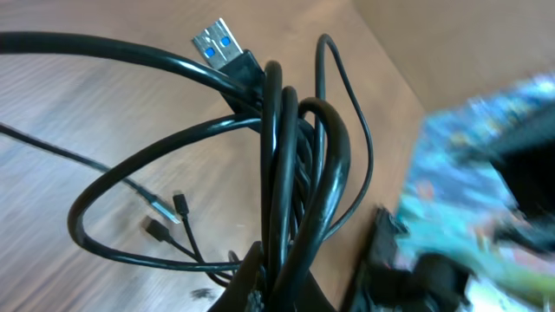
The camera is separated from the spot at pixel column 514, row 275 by 1130 millimetres.
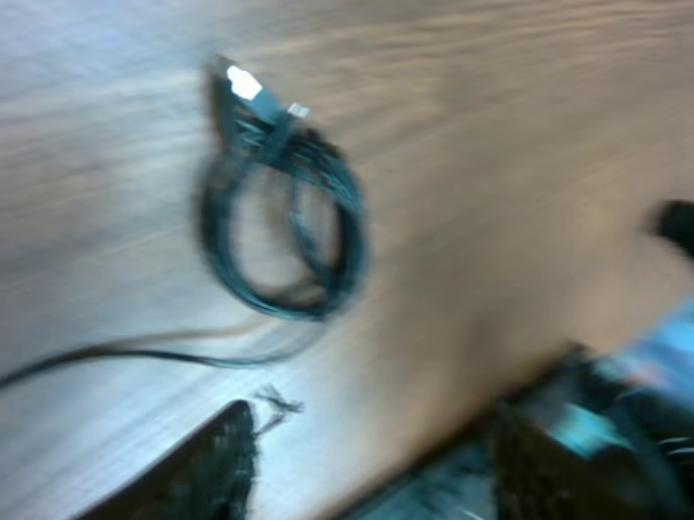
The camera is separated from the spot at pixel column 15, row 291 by 266 millimetres.
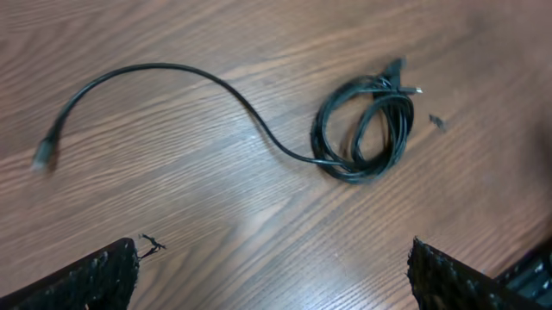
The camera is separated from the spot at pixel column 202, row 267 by 290 millimetres.
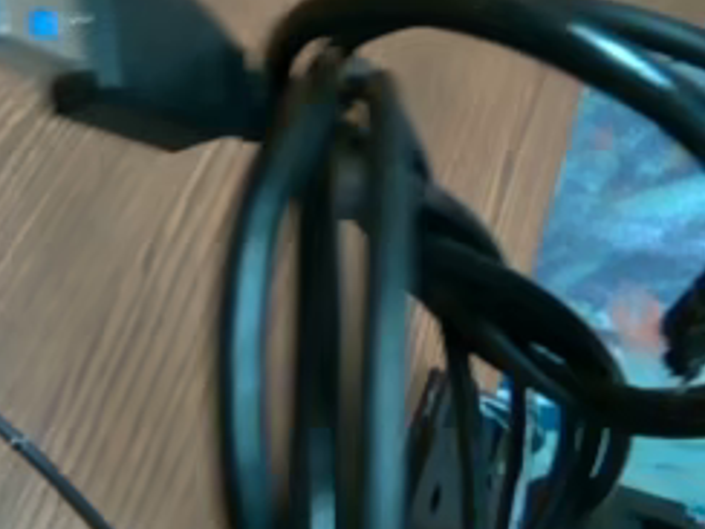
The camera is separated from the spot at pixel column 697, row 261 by 1068 millimetres.
